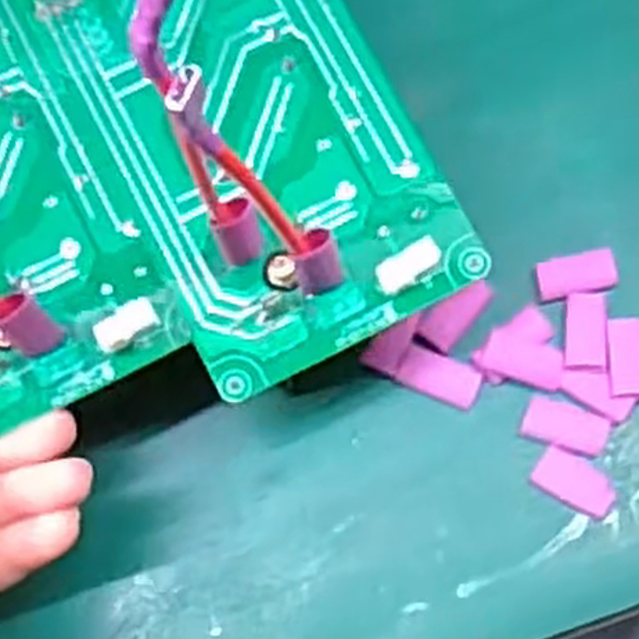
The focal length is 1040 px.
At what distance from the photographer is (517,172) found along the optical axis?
0.34m

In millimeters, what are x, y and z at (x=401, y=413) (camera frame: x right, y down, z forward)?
(25, 29, 318)

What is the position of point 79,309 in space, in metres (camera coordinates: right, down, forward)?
(-0.064, -0.002, 0.285)

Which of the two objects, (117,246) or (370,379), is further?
(370,379)

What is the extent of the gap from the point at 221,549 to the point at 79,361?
0.253ft

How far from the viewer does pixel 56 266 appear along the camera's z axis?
0.952 feet

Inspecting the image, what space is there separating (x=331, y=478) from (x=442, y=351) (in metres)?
0.05

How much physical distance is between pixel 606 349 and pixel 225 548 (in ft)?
0.43

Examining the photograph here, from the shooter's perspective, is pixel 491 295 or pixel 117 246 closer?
pixel 117 246

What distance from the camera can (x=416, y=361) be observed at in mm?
321

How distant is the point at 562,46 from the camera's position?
0.35m

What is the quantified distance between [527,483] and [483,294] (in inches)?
2.39

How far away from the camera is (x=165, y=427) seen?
33.6 cm

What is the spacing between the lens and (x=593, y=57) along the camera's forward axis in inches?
13.78

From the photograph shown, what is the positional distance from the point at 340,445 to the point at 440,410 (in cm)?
3.3

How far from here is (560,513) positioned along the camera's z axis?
0.30m

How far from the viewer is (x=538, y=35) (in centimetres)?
35.4

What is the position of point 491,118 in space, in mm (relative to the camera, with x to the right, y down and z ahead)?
(56, -64, 345)

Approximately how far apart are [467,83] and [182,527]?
17.0 cm

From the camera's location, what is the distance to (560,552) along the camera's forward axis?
0.30 meters
